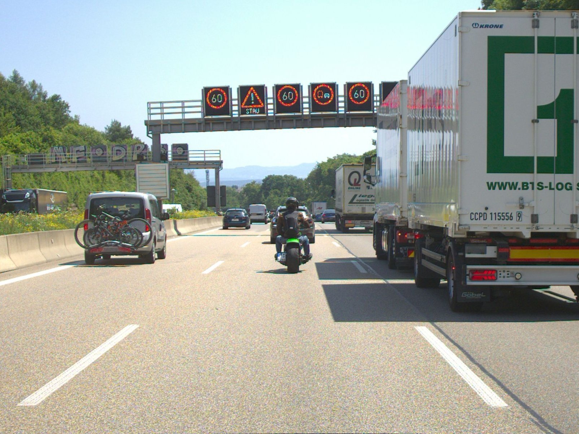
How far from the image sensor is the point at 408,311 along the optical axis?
16.9 meters

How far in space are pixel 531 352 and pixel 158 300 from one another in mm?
7682

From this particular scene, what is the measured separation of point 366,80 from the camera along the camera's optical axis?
66.5 m

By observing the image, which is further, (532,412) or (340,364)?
(340,364)

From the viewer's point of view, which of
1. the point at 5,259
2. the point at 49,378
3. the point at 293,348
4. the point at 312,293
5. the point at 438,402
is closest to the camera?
the point at 438,402

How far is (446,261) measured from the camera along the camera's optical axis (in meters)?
21.1

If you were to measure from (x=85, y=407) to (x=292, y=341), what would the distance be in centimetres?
448

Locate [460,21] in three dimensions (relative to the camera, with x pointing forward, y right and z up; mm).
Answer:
(16824, 2327, 2639)

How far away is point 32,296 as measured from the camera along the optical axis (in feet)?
64.4

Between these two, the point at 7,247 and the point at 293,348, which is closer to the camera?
the point at 293,348

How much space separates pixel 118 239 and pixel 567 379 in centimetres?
2037

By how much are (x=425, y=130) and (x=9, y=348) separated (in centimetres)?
1138

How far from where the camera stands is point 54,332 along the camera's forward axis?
1419 cm

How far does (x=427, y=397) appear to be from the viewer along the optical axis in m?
9.54

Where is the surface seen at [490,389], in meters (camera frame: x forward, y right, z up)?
(9.95, 1.62, -1.38)

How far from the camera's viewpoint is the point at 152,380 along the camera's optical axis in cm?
1040

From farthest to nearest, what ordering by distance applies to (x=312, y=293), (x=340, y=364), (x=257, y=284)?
(x=257, y=284)
(x=312, y=293)
(x=340, y=364)

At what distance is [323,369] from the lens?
438 inches

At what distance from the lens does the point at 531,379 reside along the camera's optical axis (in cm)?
1056

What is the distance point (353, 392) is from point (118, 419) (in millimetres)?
2080

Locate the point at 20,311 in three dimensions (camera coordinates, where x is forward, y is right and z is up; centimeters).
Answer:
(1691, -365, -127)

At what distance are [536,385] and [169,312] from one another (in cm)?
740
